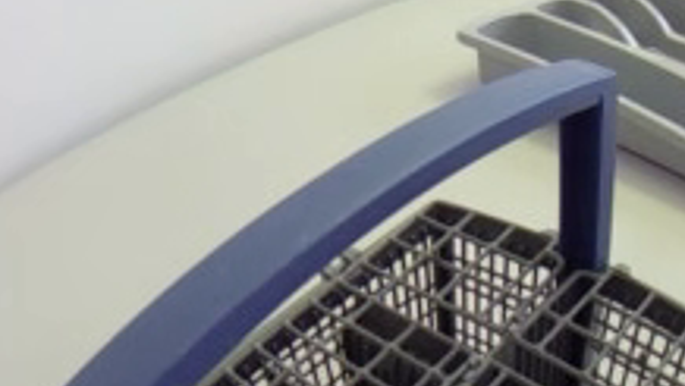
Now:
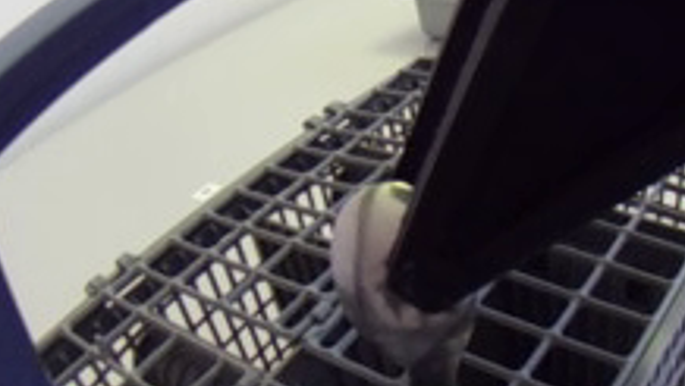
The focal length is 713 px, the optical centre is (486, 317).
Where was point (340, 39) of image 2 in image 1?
[400, 73]
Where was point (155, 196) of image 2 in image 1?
[195, 229]
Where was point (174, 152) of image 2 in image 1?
[220, 180]
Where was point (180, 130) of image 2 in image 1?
[229, 155]
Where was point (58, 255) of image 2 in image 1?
[97, 276]
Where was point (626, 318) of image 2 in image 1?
out of view
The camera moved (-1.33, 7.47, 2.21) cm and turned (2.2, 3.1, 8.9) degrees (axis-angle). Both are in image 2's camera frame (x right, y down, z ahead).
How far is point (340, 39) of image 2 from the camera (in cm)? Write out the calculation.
In image 1: (400, 73)
Lens distortion: too large to triangulate
Depth by eye ≈ 63.7 cm
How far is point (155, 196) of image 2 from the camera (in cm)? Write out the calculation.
In image 1: (195, 229)
Lens distortion: too large to triangulate
Depth by eye ≈ 45.3 cm
